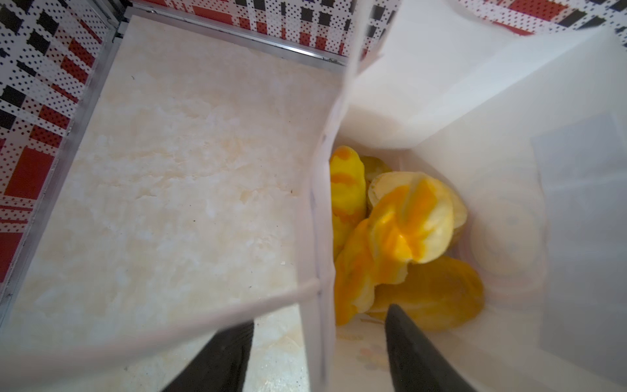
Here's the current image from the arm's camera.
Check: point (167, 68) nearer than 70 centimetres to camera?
Yes
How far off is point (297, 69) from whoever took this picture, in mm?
Its depth is about 384 millimetres.
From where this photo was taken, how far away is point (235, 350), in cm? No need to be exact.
8 centimetres or so.
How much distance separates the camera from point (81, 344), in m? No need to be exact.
0.28 metres from the camera.
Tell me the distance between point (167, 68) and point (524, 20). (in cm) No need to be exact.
roughly 54 centimetres
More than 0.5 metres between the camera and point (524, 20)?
No
